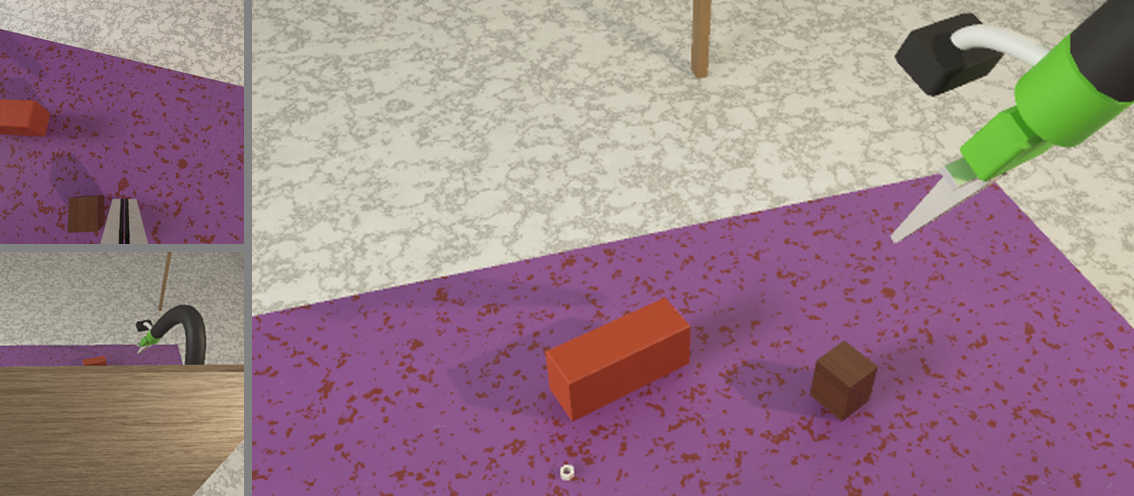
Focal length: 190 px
closest to lens, the block near 86,213 or the surface at 6,167 ... The block near 86,213
the surface at 204,22 z distance from camera ... 50.2 inches
the surface at 84,178-the surface at 208,33 closer to camera ... The surface at 84,178
depth reading for the surface at 225,92 ... 11.4 inches
real distance the surface at 204,22 to the surface at 186,137 ... 51.2 inches
measured depth of the surface at 186,137 ... 10.7 inches
